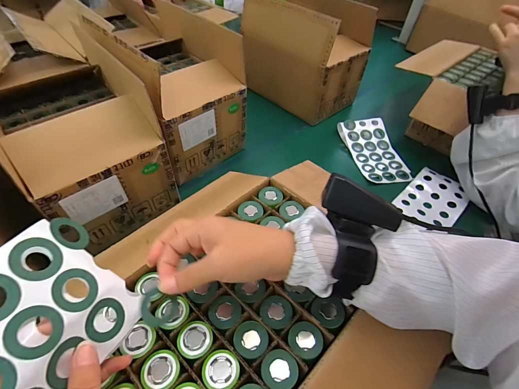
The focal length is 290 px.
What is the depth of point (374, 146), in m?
0.666
